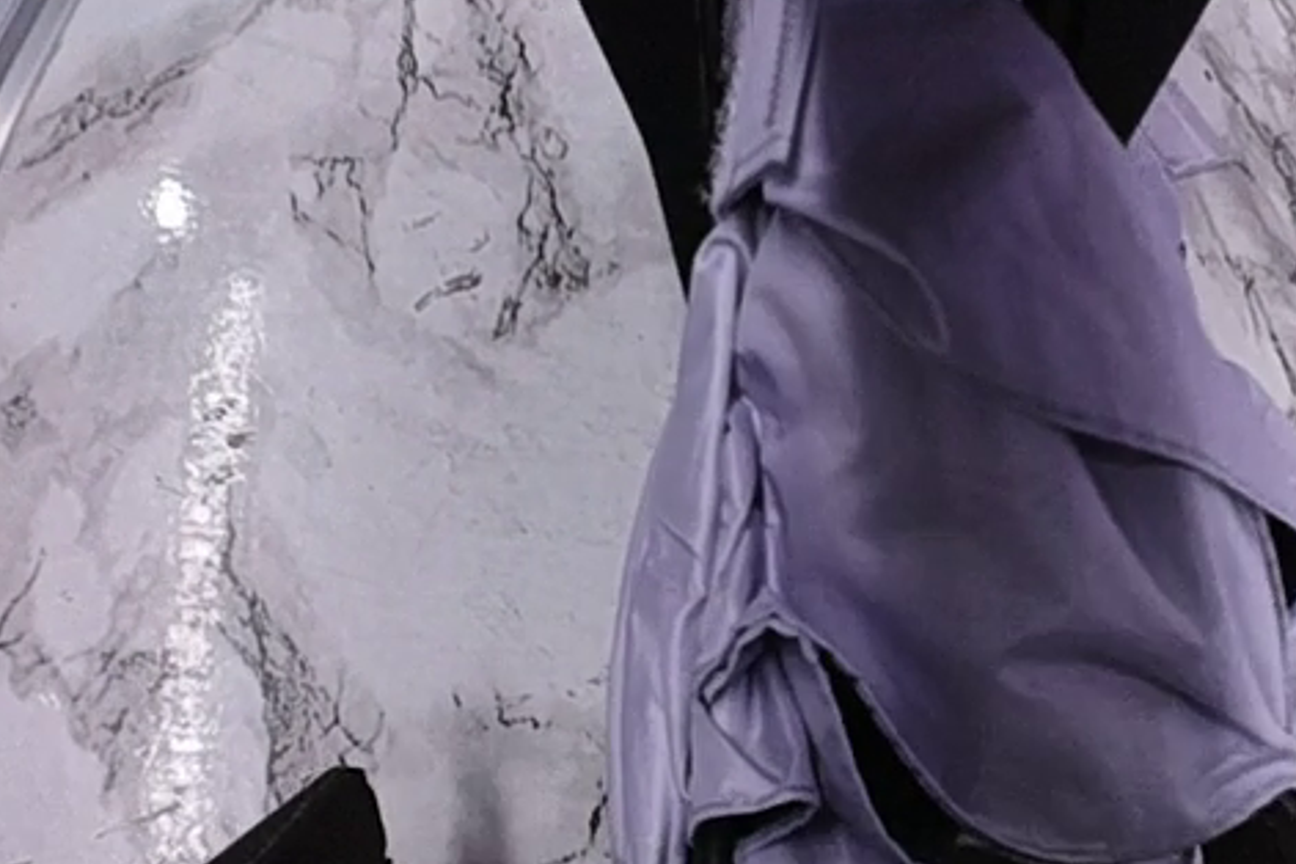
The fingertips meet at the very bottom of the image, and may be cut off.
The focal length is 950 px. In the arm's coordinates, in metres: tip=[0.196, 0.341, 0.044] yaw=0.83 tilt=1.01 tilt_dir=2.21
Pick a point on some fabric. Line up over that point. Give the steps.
Fabric: pixel (1002, 601)
Going straight down, the gripper lands at: (796, 835)
Offset right in the picture ≈ 0.007 m
Offset up in the picture ≈ 0.017 m
Picture right, in the arm's axes = (cos(yaw), sin(yaw)) = (cos(0.83), sin(0.83)) = (0.675, 0.738)
Picture up, in the arm's axes = (-sin(yaw), cos(yaw)) = (-0.738, 0.675)
Move = offset right * picture right + offset up * picture up = 0.007 * (0.675, 0.738) + 0.017 * (-0.738, 0.675) = (-0.008, 0.017) m
New position = tip + move = (0.196, 0.341) + (-0.008, 0.017) = (0.188, 0.358) m
Distance to move = sqrt((-0.008)^2 + 0.017^2) = 0.019 m
Lined up to begin with (within 0.02 m)? 0.019 < 0.02, so yes
